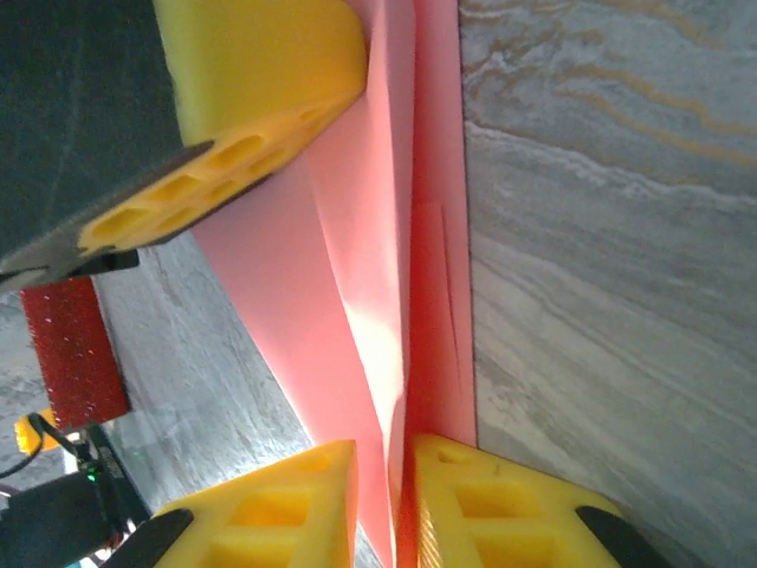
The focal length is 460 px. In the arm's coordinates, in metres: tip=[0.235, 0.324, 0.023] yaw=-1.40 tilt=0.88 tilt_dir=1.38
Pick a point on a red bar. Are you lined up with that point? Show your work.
Red bar: at (71, 349)
Spot straight below the gripper: (385, 459)
Error right in the picture ≈ -0.259 m
Error up in the picture ≈ -0.029 m (measured parallel to the ground, though from here the point appears above the landing spot)
Picture right, in the arm's axes = (cos(yaw), sin(yaw)) = (cos(-1.40), sin(-1.40)) = (0.170, -0.985)
Picture up, in the arm's axes = (-sin(yaw), cos(yaw)) = (0.985, 0.170)
Move = error right × picture right + error up × picture up = -0.259 × (0.170, -0.985) + (-0.029) × (0.985, 0.170) = (-0.073, 0.250) m
New position = tip + move = (0.235, 0.324) + (-0.073, 0.250) = (0.162, 0.574) m
Length of the move = √((-0.073)² + 0.250²) = 0.260 m
Lined up (within 0.02 m)? 0.260 ≥ 0.02, so no
